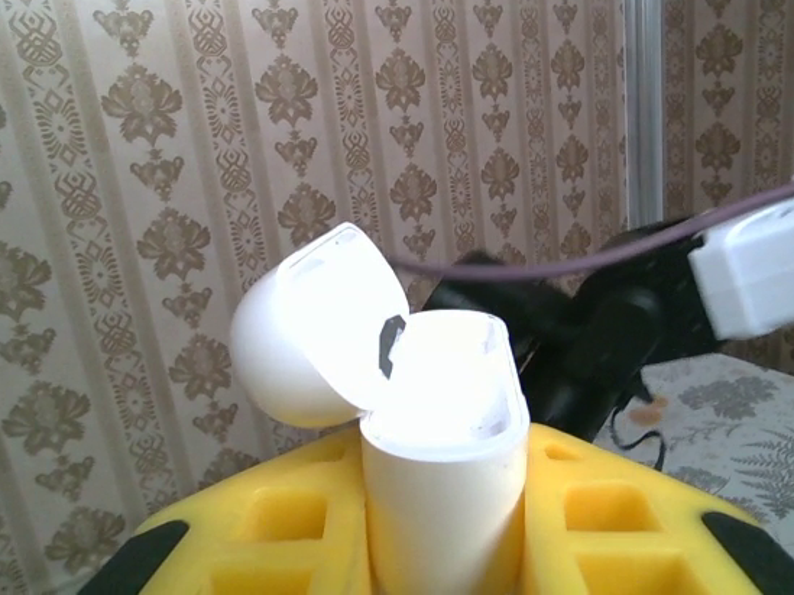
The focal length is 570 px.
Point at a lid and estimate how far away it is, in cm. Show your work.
Location: (310, 320)
Edges: (278, 266), (370, 410)
Size in the image = √((370 - 278)² + (410 - 266)²) = 171 px
Real size ≈ 2.0 cm
Depth = focal length · real size / size in the image = 570 · 2.0 / 171 = 6.7 cm
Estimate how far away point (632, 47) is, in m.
0.871
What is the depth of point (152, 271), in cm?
55.4
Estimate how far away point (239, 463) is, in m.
0.633
